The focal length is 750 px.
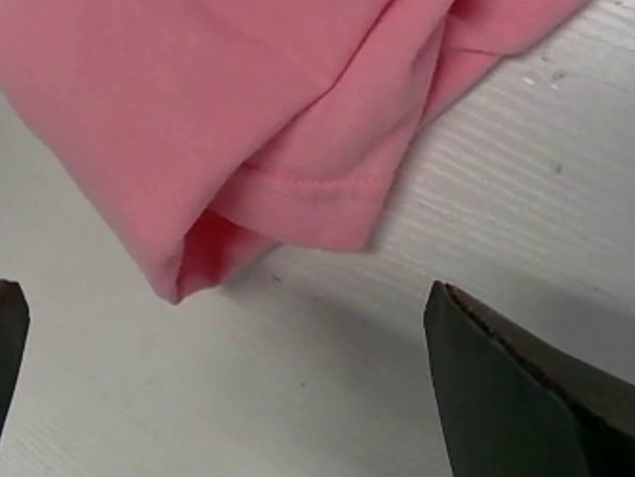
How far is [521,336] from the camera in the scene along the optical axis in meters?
0.116

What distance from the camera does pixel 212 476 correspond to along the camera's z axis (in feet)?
0.875

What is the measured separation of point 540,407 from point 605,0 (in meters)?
0.122

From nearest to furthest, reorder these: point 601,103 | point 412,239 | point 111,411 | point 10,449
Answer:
point 601,103, point 412,239, point 111,411, point 10,449

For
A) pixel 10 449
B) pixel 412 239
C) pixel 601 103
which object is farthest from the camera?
pixel 10 449

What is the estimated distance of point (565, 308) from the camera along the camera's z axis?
0.201 metres

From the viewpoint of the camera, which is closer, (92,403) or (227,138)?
(227,138)

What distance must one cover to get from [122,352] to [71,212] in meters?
0.055

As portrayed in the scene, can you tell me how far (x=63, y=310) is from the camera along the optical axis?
283 mm

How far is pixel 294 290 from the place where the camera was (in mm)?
235

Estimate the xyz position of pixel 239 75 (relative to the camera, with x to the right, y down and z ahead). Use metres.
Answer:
(-0.021, -0.044, 0.199)

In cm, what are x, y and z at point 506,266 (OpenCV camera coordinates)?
(5.0, 0.7, 20.5)

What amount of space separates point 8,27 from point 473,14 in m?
0.137

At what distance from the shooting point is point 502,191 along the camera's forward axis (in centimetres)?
20.1

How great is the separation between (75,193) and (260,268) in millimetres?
80

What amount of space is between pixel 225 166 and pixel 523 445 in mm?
125

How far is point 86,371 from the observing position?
0.931 ft

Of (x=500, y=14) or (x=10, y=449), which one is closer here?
(x=500, y=14)

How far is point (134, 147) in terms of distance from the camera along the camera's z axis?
21.1 cm

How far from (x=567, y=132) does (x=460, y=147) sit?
2.7 cm

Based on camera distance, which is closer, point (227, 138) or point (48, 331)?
point (227, 138)

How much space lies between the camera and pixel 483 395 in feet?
0.384

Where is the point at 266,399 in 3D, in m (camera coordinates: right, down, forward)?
(-0.017, 0.053, 0.249)
